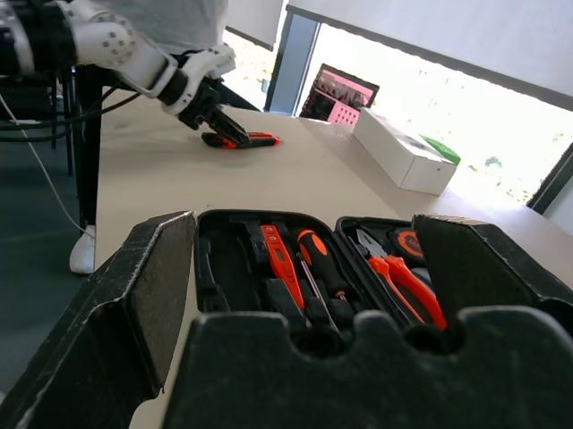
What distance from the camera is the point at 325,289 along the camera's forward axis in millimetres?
302

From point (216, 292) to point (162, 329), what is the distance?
0.199 metres

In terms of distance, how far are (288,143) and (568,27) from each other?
0.624 metres

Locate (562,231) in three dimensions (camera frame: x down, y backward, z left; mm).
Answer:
(38, -696, -565)

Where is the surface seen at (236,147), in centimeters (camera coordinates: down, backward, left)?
(-10.2, -56.0, 6.9)

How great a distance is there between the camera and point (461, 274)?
0.078 m

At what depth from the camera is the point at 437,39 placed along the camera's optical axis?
95.7 cm

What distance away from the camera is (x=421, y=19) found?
1.011 meters

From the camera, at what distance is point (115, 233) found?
1.077 feet

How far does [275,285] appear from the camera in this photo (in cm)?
28.0

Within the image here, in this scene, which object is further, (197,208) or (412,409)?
(197,208)

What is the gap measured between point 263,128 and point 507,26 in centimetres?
62.2

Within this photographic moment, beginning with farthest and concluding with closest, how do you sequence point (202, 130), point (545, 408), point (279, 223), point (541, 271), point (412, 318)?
point (202, 130) > point (279, 223) > point (412, 318) > point (541, 271) > point (545, 408)

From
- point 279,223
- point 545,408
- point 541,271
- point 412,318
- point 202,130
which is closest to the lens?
point 545,408

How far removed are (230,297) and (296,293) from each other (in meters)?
0.053

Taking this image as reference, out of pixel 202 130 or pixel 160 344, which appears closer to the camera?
pixel 160 344

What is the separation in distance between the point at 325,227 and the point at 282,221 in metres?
0.046

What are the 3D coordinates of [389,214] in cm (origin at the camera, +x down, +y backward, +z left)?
(0.3, -51.6, -16.0)

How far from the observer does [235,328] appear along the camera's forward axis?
5.3cm

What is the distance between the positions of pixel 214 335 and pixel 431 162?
0.609 meters

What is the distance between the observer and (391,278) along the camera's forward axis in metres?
0.339

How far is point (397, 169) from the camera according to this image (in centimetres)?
61.6

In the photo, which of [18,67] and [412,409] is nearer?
[412,409]
